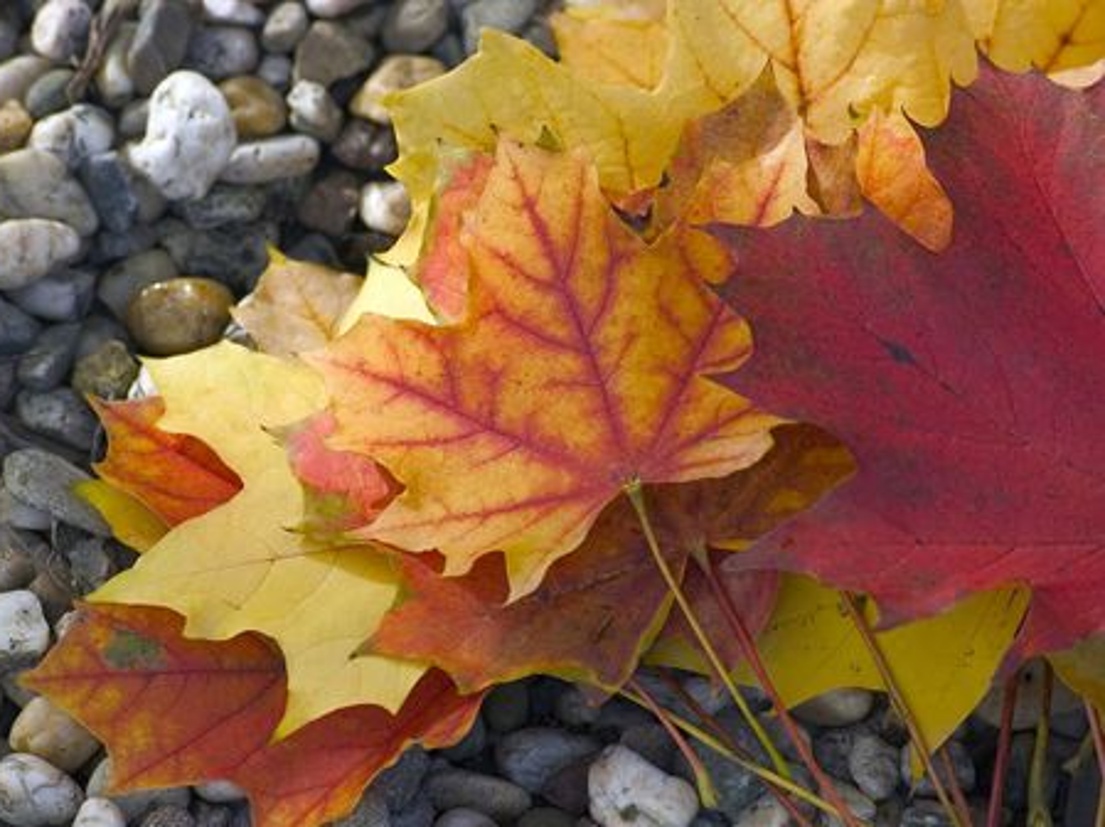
Width across the pebble located at 185,136, please. Give it in centimeters.
Answer:
2.2
Width across the leaf stem located at 700,631, please. Give it in centimeters.
Answer:
0.2
Not the pixel distance, the real one: how far is the brown pebble located at 180,316 from the pebble located at 185,136 (centimeters)?
Answer:
4.7
Can you tell how far the brown pebble located at 180,316 is from the camera (centimeters)?
Answer:
64.8
Estimate the actual length of the brown pebble located at 180,316. Give it in centimeters.
Answer:
2.7
